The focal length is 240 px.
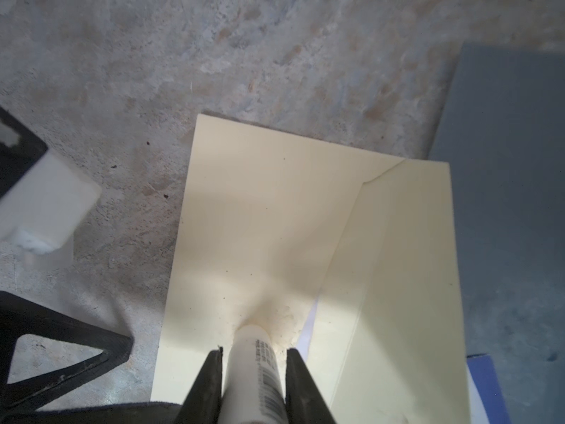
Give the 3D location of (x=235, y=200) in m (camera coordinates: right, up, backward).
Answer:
(-0.028, 0.006, -0.134)

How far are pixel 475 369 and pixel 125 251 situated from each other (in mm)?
205

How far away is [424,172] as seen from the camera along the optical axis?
12.5cm

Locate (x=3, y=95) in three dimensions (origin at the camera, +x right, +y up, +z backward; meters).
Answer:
(-0.190, 0.076, -0.141)

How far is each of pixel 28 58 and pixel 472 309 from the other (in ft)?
0.961

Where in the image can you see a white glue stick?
(257, 375)

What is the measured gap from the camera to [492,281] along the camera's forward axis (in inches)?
5.03

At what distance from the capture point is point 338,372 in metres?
0.135

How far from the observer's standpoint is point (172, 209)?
13.8 centimetres

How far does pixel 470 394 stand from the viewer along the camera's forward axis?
0.130m

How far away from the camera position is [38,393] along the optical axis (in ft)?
0.342

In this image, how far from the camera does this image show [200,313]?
0.139 m

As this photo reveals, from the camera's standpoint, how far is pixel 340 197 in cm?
13.0

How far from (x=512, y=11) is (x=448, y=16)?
0.076 feet

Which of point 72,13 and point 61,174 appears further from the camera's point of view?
point 72,13

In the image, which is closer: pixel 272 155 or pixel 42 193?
pixel 42 193

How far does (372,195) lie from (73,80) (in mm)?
191
